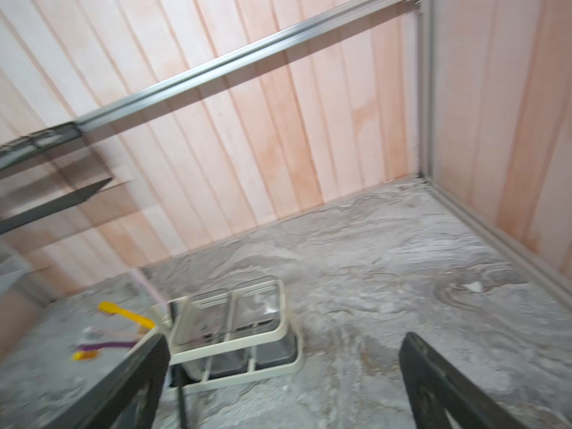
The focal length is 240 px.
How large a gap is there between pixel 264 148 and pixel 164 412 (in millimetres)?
519

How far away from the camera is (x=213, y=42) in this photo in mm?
492

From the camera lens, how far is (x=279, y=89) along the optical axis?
537 mm

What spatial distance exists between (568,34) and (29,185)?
3.547 ft

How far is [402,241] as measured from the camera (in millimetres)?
491

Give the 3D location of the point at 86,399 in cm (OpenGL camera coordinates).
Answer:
(-5.4, -4.7, -6.5)

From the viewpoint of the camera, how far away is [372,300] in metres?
0.415

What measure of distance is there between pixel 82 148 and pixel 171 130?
9.19 inches

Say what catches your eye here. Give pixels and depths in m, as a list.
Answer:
- toothbrush holder (233, 338): 0.332 m

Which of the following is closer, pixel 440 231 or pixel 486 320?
pixel 486 320

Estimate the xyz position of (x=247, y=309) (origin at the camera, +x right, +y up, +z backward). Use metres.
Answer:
(-0.057, -0.131, -0.357)

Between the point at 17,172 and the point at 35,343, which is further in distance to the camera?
the point at 35,343

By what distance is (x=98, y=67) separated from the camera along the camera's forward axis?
514 millimetres

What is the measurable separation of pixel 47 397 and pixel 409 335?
2.438 ft

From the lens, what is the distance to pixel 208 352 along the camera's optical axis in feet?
1.079

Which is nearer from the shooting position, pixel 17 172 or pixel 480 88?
pixel 480 88

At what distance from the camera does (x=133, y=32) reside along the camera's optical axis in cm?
48.3

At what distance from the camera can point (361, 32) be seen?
1.592 feet
